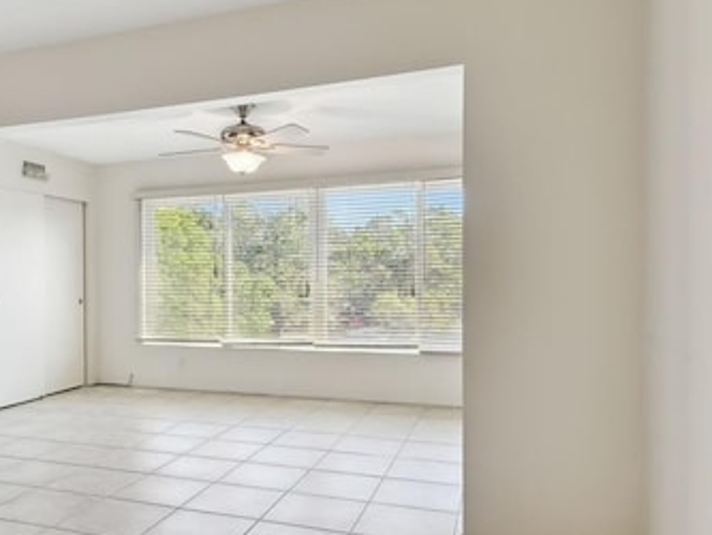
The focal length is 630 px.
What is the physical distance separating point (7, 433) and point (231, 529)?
258cm

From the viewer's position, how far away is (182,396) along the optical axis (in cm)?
614

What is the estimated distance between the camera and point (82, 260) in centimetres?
659

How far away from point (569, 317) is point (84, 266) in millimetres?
5402

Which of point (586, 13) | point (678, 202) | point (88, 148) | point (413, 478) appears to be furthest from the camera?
point (88, 148)

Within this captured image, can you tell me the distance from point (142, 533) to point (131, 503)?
1.35ft

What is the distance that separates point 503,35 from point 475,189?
685 millimetres

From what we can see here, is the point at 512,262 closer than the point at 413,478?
Yes

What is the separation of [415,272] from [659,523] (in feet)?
11.7

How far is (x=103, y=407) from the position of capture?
5.54m

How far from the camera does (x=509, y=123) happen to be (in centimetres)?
293

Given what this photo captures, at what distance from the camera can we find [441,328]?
5.97 meters

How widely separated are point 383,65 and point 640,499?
214 cm

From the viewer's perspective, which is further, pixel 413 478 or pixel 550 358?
pixel 413 478

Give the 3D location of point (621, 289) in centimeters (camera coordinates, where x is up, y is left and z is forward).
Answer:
(-8, -104, 285)

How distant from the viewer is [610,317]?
287cm

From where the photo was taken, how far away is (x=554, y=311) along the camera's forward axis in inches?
115

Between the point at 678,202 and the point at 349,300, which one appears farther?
the point at 349,300

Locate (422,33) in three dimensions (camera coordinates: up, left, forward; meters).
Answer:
(1.09, -0.29, 2.99)

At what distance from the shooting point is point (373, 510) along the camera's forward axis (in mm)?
3368

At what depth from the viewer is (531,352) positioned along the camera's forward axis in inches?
116

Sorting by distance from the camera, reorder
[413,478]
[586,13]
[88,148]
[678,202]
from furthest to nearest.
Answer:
[88,148]
[413,478]
[586,13]
[678,202]

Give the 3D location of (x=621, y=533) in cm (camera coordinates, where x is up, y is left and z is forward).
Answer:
(-108, -103, 288)
